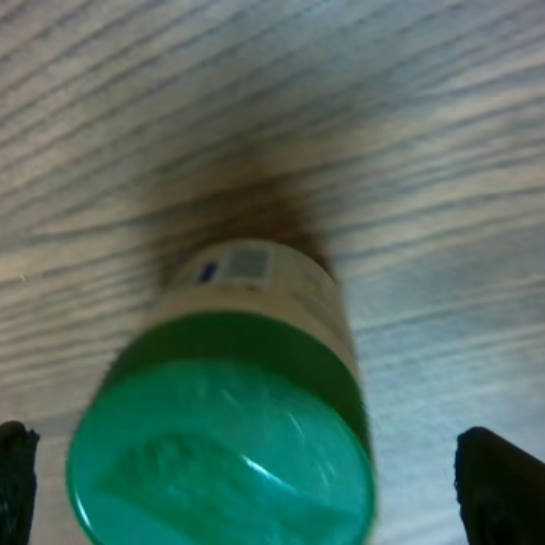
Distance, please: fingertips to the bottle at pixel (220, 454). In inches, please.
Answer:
0.3 inches
